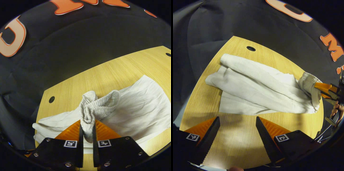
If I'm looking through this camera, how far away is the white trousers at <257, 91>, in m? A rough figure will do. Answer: 0.23 meters.
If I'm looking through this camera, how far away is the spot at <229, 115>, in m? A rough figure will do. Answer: 0.16 meters.
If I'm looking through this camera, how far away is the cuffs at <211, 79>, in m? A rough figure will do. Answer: 0.17 meters.
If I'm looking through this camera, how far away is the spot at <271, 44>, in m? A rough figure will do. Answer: 0.48 meters.
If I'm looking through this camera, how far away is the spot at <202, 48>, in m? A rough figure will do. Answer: 0.31 meters.
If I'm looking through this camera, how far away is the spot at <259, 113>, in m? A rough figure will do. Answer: 0.20 meters.
